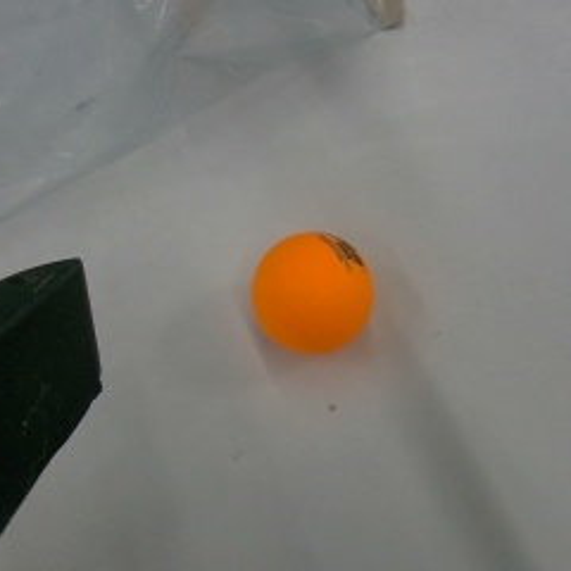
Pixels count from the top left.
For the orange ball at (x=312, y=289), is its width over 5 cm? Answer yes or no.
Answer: No
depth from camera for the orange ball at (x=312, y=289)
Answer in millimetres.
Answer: 156 mm
